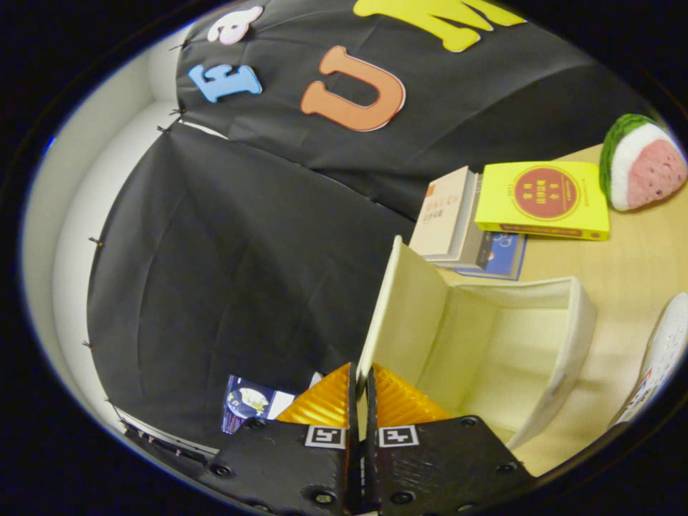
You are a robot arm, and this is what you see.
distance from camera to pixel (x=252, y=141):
80cm
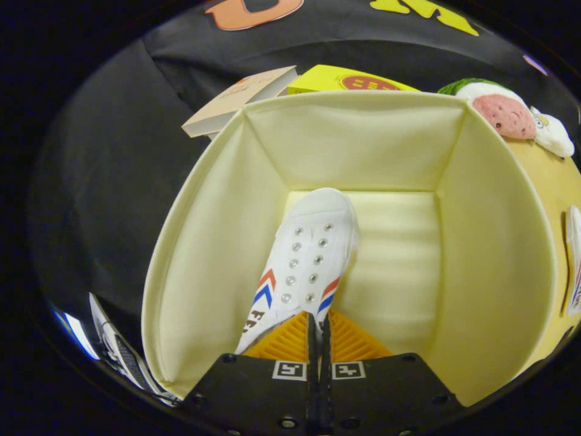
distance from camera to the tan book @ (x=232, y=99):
30cm
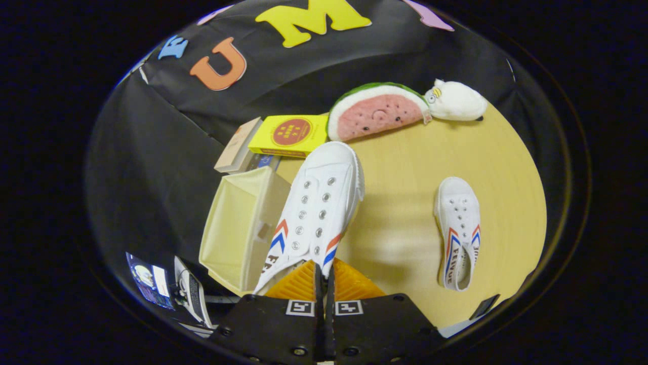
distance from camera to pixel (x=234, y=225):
39cm
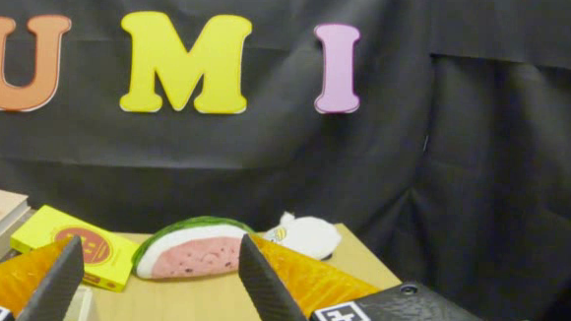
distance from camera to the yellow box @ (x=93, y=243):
59cm
